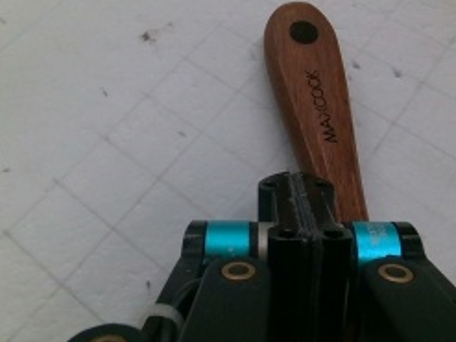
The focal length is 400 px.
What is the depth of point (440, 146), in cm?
12.5
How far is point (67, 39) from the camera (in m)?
0.146
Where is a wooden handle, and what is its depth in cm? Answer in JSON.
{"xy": [305, 69], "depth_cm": 10.8}
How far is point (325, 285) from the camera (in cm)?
7.5
